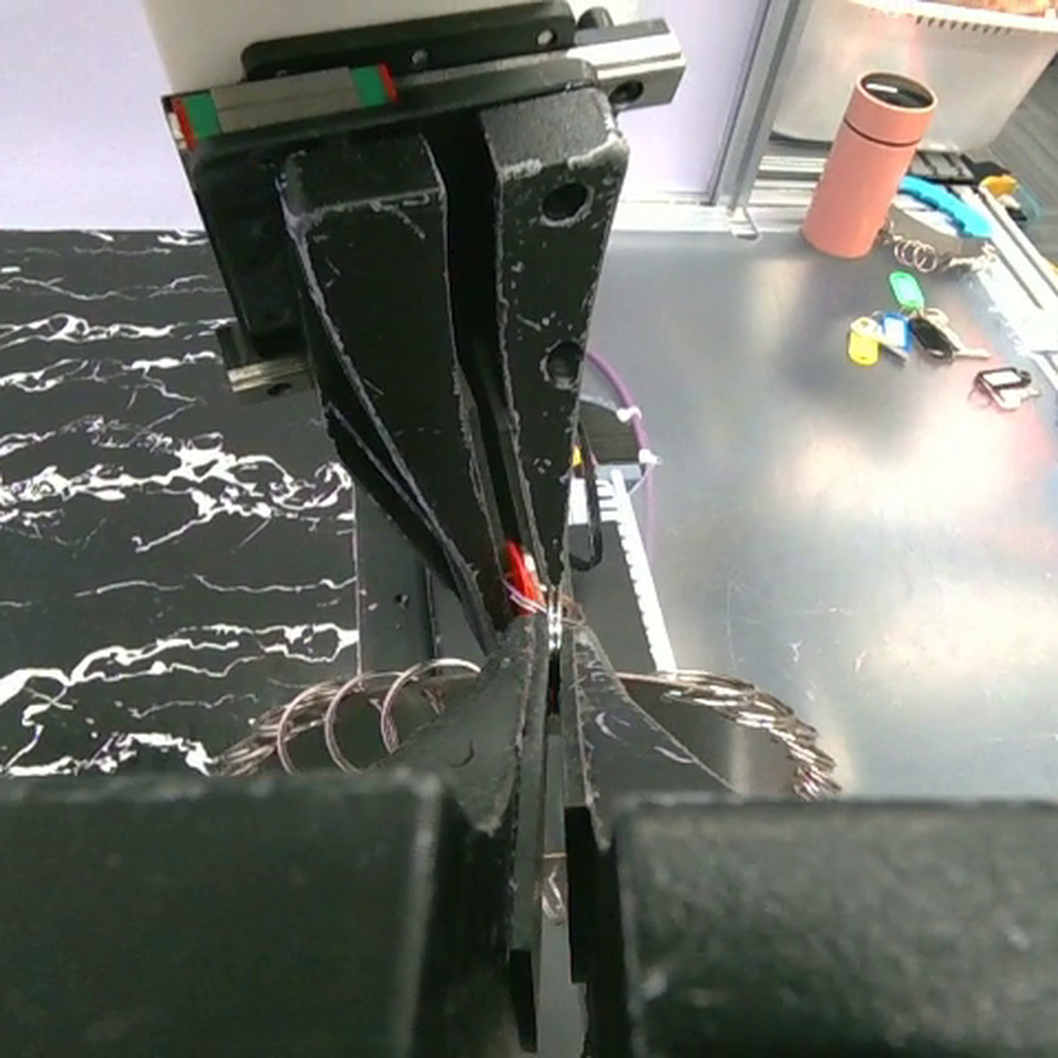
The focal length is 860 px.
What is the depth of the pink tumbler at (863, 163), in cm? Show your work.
True span ≈ 5.9 cm
Edge pixels: (832, 151), (899, 178)
Span in the image = sqrt((899 - 832)^2 + (178 - 151)^2) = 72 px
Distance from the camera = focal length * true span / span in the image = 860 * 5.9 / 72 = 70.5 cm
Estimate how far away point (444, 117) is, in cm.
12.2
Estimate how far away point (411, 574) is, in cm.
50.3
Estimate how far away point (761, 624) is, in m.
0.51
